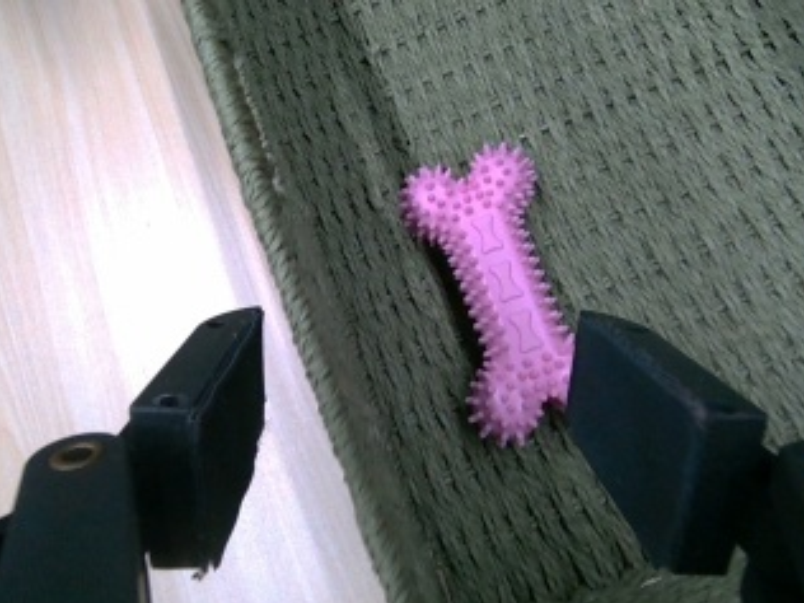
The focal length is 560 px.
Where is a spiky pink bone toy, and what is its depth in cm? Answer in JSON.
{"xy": [464, 209], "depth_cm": 22.3}
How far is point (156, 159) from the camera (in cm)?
28.7
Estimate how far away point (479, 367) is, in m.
0.236
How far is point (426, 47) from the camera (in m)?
0.275
